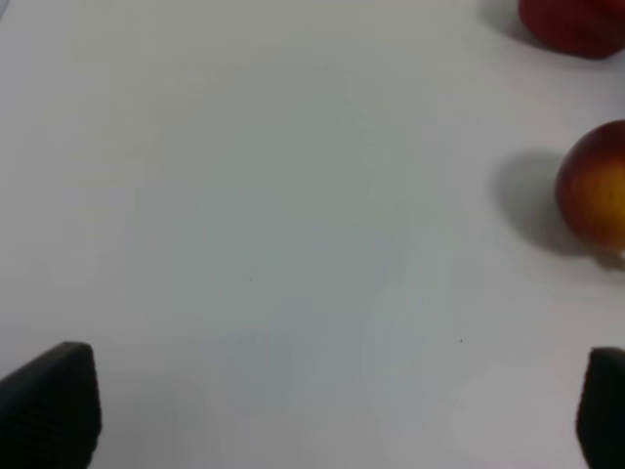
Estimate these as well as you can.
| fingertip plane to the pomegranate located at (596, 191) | 234 millimeters |
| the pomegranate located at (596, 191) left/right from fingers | right by 163 millimeters |
